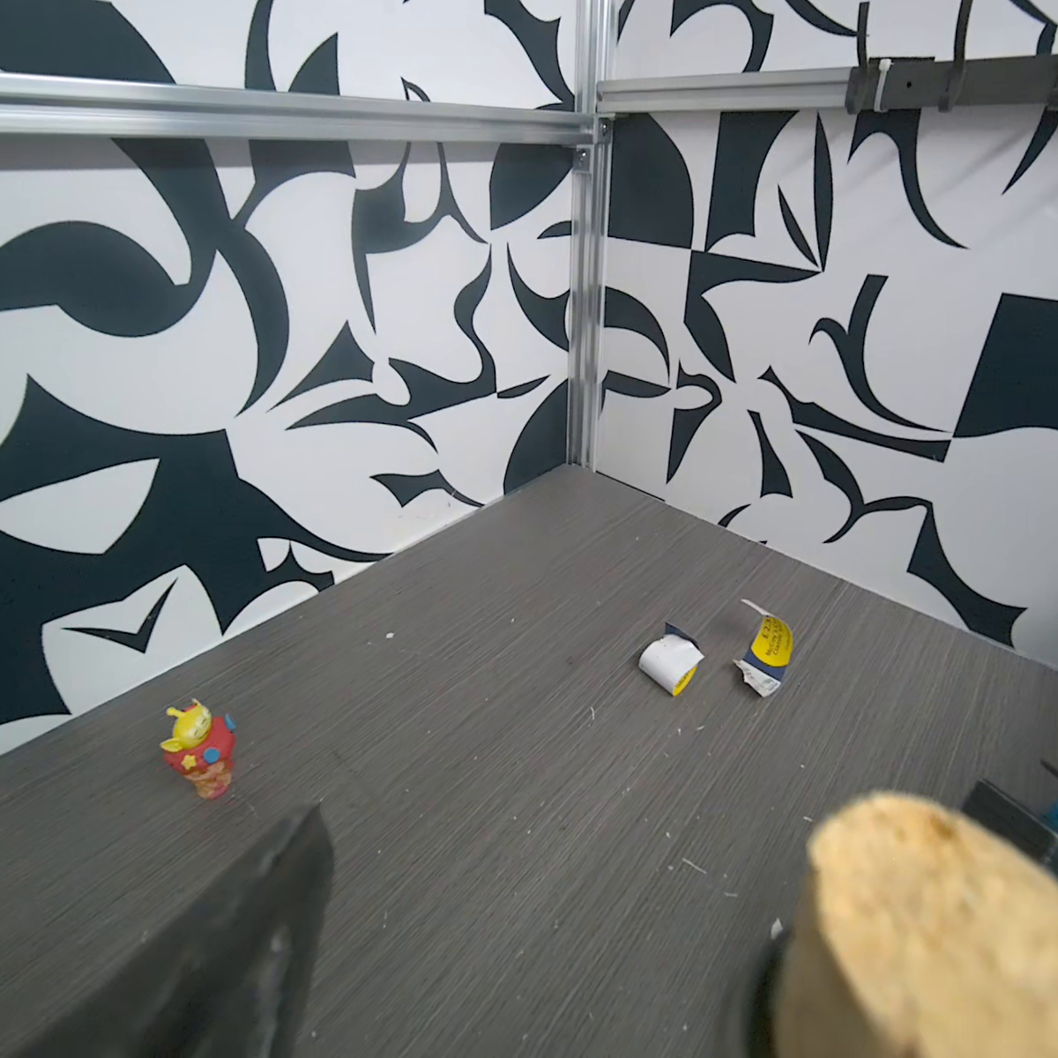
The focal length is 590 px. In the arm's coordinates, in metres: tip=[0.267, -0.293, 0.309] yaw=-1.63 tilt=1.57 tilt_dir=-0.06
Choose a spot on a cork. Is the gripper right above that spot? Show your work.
Cork: at (961, 926)
Going straight down, the gripper lands: below the image
Offset right in the image ≈ 0.046 m
Offset up in the image ≈ -0.020 m, after correcting for the viewing angle (in raw pixels, the point is above the landing spot)
Image right, in the arm's axes = (cos(yaw), sin(yaw)) = (cos(-1.63), sin(-1.63)) = (-0.059, -0.998)
Image up, in the arm's axes = (-sin(yaw), cos(yaw)) = (0.998, -0.059)
Move = offset right × image right + offset up × image up = 0.046 × (-0.059, -0.998) + (-0.020) × (0.998, -0.059) = (-0.023, -0.045) m
New position = tip + move = (0.267, -0.293) + (-0.023, -0.045) = (0.244, -0.338) m
Distance to move = √((-0.023)² + (-0.045)²) = 0.051 m
Lined up (within 0.02 m)? 0.051 ≥ 0.02, so no
